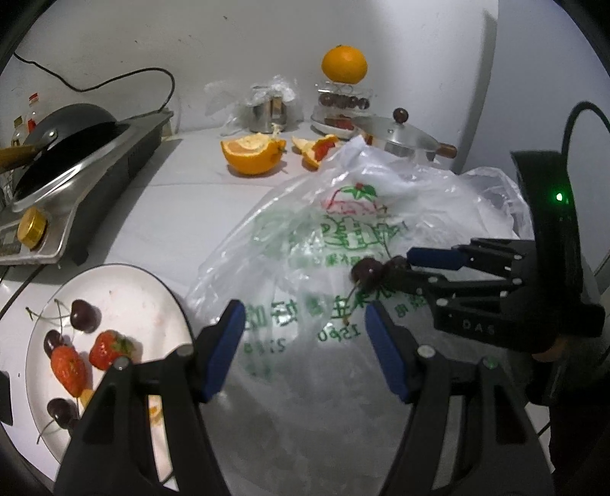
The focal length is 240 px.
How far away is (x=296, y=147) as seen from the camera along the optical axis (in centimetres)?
40.9

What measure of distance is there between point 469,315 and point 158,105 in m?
0.671

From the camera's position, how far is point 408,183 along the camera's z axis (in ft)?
0.661

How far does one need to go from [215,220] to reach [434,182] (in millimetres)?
234

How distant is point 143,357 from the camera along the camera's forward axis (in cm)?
12.7

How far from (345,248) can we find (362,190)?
0.195 ft

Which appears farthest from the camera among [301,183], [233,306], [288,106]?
[288,106]

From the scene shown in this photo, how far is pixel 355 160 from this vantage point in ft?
0.594

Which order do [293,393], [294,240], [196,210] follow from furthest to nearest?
[196,210] > [294,240] > [293,393]

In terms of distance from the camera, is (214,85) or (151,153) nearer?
(151,153)

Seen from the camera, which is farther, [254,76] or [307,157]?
[254,76]

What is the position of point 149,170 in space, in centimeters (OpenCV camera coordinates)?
(-27.5, -13.5, 33.5)

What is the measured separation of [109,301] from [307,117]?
1.920 ft

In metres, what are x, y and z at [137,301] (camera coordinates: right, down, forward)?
(-0.136, 0.045, 0.152)

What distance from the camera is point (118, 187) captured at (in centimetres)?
25.6

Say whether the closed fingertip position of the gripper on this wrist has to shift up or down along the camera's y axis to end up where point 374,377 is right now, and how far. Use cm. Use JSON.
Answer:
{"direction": "down", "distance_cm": 5.8}

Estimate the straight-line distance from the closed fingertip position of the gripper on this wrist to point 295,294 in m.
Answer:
0.059

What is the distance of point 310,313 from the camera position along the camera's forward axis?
0.581 feet

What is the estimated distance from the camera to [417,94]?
1.774ft

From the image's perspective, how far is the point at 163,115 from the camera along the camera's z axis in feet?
1.139

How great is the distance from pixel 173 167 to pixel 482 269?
1.470 feet

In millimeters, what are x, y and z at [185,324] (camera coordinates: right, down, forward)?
(-73, 47, 125)

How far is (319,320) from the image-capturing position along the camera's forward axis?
173 millimetres

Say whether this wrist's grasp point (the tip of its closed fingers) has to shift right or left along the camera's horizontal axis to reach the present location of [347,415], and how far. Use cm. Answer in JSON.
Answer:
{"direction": "right", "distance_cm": 2.9}

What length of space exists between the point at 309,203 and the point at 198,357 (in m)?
0.148

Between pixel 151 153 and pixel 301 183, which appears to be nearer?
pixel 301 183

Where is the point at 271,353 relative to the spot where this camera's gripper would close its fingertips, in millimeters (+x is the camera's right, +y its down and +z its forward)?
(-22, 40, 20)
